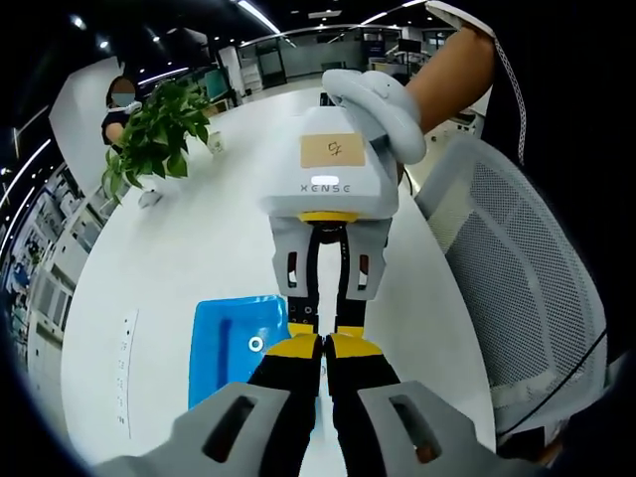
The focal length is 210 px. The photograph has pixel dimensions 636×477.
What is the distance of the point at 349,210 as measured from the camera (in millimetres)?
84

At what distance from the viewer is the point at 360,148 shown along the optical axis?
7.6cm

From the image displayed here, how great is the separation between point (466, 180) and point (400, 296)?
0.710 feet

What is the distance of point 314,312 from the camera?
15.0cm

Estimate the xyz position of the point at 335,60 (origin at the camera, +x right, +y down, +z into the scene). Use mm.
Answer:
(372, -4914, 4194)

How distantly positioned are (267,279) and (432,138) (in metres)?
2.529

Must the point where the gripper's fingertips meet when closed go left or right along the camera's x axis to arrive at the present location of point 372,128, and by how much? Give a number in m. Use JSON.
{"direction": "right", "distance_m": 0.018}

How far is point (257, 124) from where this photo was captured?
0.811 metres

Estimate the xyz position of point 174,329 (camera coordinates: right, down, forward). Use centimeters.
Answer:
(-24.0, 14.7, 25.5)

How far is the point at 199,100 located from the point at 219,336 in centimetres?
58.5

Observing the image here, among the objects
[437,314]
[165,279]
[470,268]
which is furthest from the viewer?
[165,279]

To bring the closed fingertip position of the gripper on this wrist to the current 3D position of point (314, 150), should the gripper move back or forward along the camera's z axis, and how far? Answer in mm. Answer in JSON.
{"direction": "back", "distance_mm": 38}

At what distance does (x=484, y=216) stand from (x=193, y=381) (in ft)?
1.473

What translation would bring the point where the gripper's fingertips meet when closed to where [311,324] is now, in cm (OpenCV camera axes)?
(-1.1, 0.6, 3.4)

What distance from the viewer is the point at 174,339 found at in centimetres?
24.4

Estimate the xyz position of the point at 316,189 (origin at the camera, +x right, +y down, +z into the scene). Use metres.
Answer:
(-0.002, -0.019, 0.077)

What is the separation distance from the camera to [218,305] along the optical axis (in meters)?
0.226

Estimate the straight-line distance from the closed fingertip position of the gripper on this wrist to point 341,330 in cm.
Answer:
3.5

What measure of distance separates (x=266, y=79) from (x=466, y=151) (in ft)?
21.066

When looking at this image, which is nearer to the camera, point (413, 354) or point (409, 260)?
point (413, 354)

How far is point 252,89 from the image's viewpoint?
4.688m

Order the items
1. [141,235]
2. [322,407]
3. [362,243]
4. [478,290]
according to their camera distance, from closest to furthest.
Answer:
[362,243] → [322,407] → [478,290] → [141,235]

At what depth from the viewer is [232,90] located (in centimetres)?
129.6

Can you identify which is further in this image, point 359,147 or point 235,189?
point 235,189

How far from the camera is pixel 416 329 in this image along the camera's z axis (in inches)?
8.70

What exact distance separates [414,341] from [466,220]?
8.61 inches

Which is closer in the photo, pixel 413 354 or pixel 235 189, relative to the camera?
pixel 413 354
